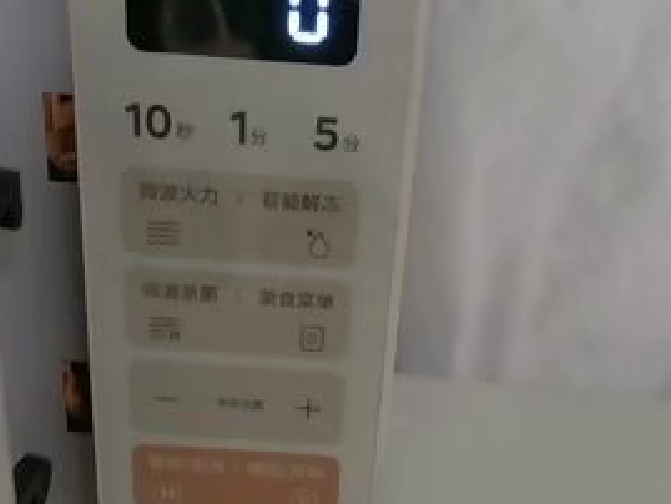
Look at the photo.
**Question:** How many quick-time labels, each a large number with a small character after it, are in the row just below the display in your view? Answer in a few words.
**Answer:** Three labels

**Question:** Would you say the surface at (350, 410) lies more than 0.14m from where the camera is?
**Answer:** yes

**Question:** Give me the range from the camera to the surface at (577, 98). Give it in metres.
**Answer:** 0.573m

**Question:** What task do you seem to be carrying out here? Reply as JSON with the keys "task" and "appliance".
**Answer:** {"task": "operating the buttons or door of an appliance", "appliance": "microwave"}

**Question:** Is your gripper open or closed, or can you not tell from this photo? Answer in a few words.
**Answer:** Can't tell for sure

